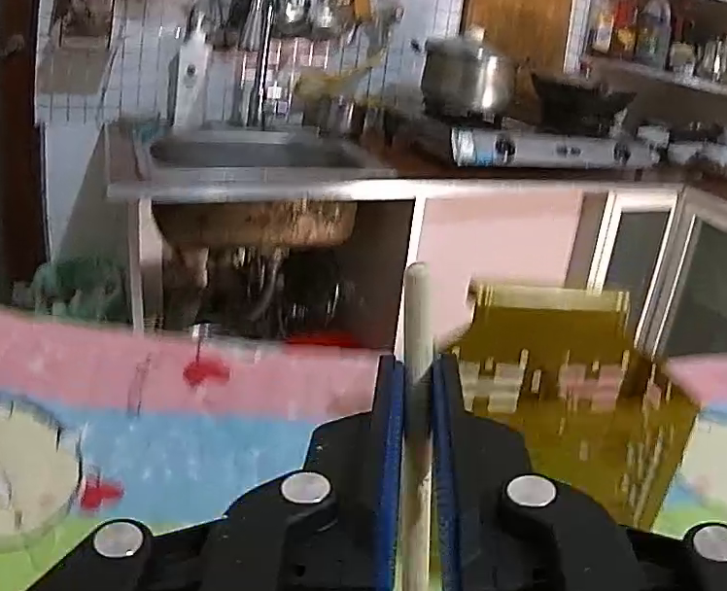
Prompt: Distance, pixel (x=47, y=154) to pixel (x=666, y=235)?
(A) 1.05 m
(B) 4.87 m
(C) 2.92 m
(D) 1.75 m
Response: D

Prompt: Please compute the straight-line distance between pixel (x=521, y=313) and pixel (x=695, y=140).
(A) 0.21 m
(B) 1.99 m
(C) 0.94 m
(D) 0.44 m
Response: B

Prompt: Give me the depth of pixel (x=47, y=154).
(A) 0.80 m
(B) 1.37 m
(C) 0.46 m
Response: B

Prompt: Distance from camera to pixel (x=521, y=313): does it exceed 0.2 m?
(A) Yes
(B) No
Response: A

